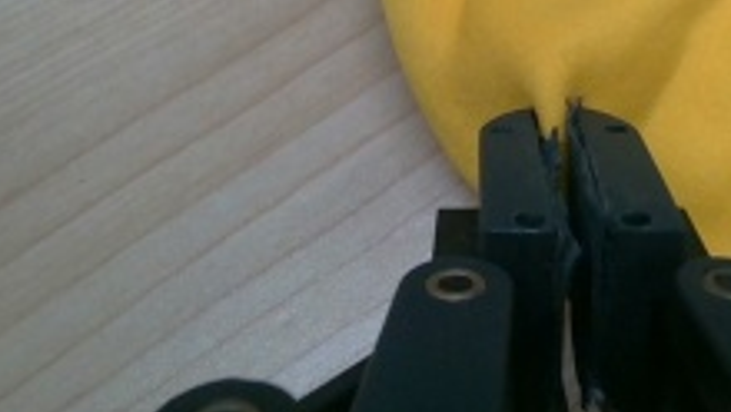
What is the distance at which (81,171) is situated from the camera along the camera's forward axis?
0.461 ft

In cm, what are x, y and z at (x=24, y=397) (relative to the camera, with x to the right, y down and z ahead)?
(-5.3, 3.0, 12.9)

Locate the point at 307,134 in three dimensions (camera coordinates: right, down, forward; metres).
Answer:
(-0.010, -0.013, 0.134)

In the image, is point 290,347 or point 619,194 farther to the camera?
point 290,347

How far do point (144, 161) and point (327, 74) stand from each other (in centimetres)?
3.6

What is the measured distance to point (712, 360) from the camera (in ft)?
0.200

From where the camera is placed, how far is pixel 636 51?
0.337 feet

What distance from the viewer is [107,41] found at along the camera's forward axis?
0.489 feet

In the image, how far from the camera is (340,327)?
12.2cm

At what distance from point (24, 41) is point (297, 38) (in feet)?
0.182

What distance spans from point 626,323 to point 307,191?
0.224ft

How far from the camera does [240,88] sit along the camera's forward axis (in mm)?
140

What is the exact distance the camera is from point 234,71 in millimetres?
141

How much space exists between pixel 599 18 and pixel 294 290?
0.066m

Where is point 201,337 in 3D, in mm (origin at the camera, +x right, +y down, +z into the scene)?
(-26, 21, 126)

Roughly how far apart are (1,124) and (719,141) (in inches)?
5.07

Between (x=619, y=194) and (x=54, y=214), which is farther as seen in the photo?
(x=54, y=214)

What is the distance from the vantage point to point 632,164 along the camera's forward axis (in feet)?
0.273

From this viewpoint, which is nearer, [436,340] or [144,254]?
[436,340]

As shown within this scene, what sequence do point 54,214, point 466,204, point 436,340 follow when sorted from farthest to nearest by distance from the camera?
point 54,214
point 466,204
point 436,340

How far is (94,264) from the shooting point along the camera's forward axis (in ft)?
0.439

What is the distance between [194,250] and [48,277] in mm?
25

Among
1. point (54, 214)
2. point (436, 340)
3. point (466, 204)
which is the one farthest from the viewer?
point (54, 214)
